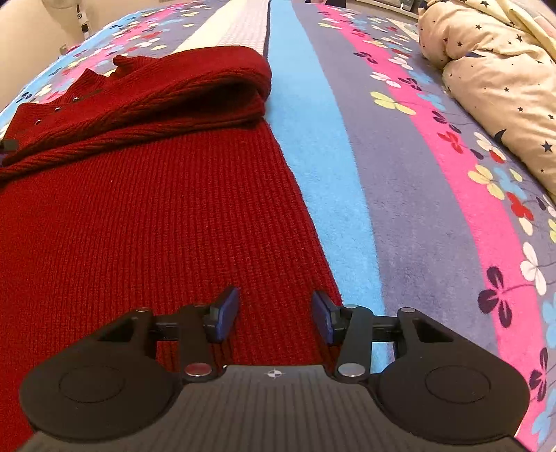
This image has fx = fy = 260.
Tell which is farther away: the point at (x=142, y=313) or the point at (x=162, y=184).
point at (x=162, y=184)
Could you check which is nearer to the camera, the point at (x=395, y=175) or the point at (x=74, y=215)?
point at (x=74, y=215)
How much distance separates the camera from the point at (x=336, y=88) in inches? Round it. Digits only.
14
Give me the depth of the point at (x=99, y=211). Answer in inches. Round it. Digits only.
7
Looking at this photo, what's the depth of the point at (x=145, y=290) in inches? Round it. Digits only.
6
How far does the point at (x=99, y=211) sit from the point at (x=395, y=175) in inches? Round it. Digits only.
11
